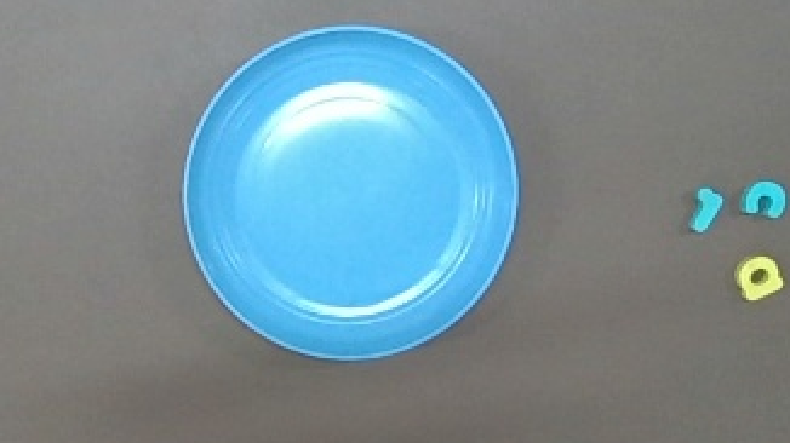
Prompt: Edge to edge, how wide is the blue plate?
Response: 7.9 in.

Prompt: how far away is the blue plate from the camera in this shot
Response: 22.5 in.

